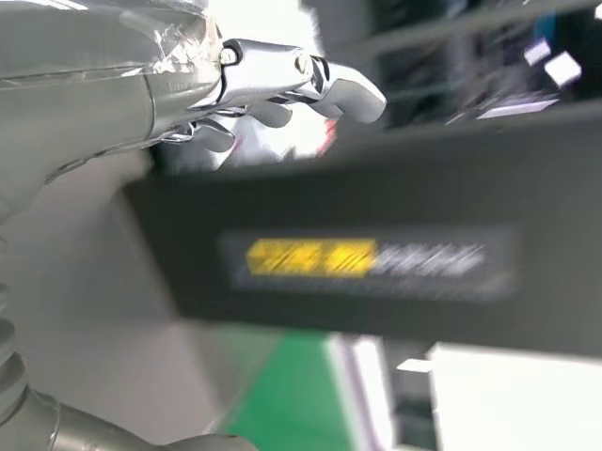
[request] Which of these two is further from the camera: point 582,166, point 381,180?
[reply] point 381,180
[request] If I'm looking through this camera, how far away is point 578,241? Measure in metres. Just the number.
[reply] 0.226
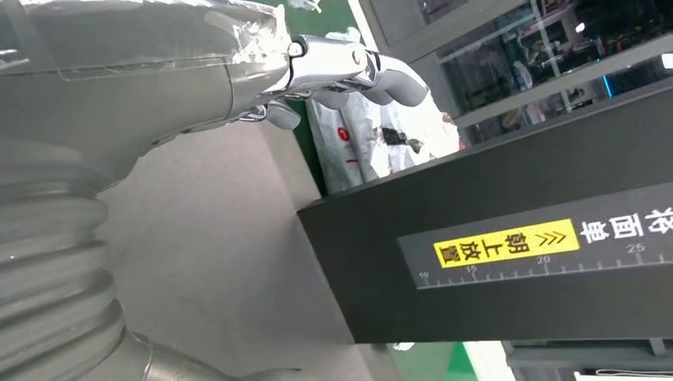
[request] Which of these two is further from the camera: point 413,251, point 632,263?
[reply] point 413,251
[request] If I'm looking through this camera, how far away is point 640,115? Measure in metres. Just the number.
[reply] 0.181
